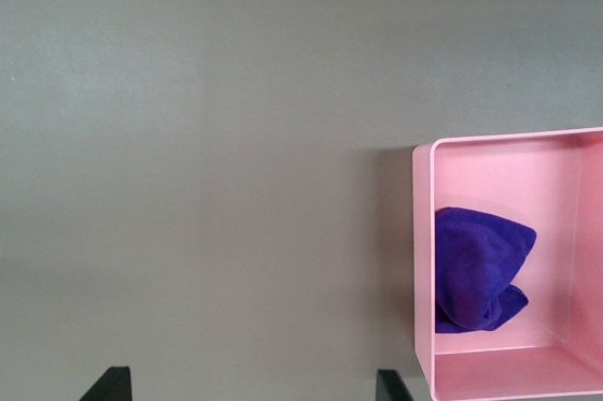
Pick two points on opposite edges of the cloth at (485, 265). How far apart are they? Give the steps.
Real size ≈ 15.0 cm
Endpoints: (485, 213), (485, 329)
Size in the image = 329 − 213 = 116 px
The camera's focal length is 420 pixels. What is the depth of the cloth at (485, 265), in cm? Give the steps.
Depth = focal length × real size ÷ size in the image = 420 × 15.0 ÷ 116 = 54.3 cm
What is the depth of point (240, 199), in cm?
55.7
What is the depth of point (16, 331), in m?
0.600
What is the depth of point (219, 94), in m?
0.529
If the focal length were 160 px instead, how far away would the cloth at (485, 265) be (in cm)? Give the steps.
Depth = focal length × real size ÷ size in the image = 160 × 15.0 ÷ 116 = 20.7 cm
